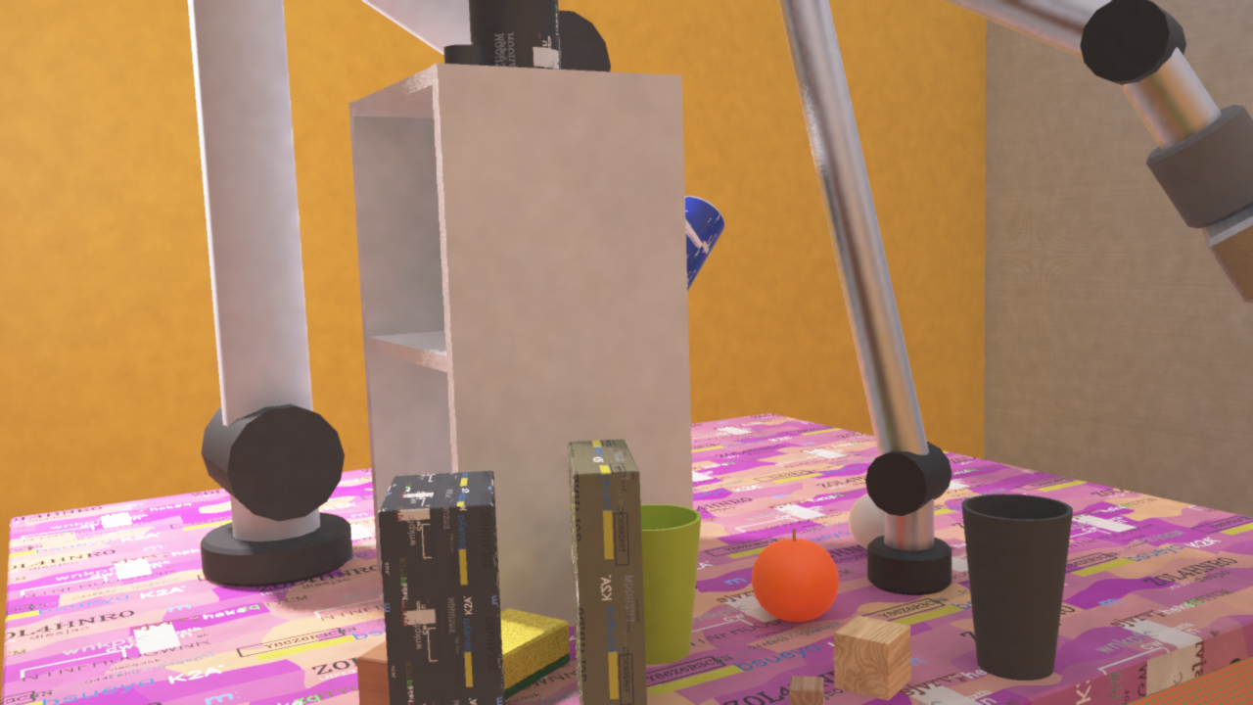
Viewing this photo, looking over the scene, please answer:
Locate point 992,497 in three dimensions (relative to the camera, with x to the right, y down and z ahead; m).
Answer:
(0.261, 0.104, 0.762)

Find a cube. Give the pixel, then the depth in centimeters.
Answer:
(872, 657), 69.9 centimeters

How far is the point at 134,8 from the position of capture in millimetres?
2986

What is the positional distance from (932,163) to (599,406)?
4207 millimetres

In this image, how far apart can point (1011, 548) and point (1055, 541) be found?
29 mm

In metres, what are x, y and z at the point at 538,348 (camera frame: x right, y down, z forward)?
(-0.067, -0.003, 0.814)

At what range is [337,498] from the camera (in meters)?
1.291

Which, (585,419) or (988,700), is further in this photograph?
(585,419)

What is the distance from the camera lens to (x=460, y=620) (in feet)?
1.910

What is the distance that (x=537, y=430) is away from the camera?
819 millimetres

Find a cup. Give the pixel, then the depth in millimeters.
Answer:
(1016, 581), 705 millimeters

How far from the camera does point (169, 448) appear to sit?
10.252 feet

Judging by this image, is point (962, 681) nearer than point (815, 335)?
Yes

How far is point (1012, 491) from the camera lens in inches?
48.06

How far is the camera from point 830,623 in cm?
83.4

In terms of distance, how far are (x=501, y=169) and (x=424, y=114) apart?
0.200 metres

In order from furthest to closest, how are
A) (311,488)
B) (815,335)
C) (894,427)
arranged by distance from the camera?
1. (815,335)
2. (311,488)
3. (894,427)

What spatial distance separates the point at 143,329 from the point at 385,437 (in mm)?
2383

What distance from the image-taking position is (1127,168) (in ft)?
14.174
